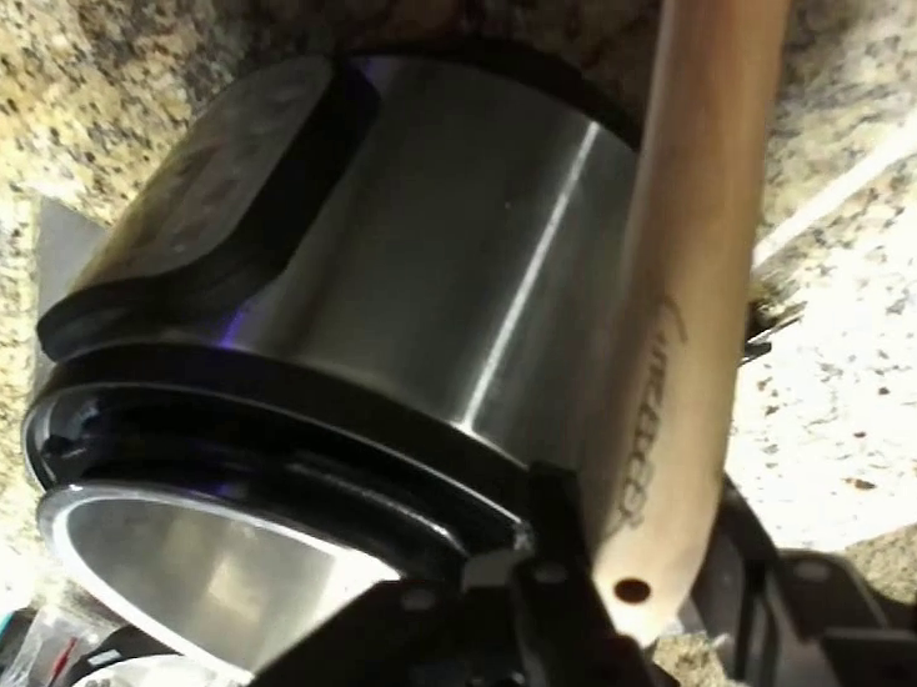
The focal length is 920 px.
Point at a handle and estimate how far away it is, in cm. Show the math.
Position in the image: (650, 472)
Edge pixels: (631, 308), (744, 326)
Span in the image = sqrt((744 - 631)**2 + (326 - 308)**2) = 114 px
Real span ~ 1.9 cm
Distance = focal length * real span / span in the image = 920 * 1.9 / 114 = 15.3 cm
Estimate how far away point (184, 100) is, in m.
0.427
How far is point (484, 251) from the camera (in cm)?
27.7
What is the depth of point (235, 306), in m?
0.258
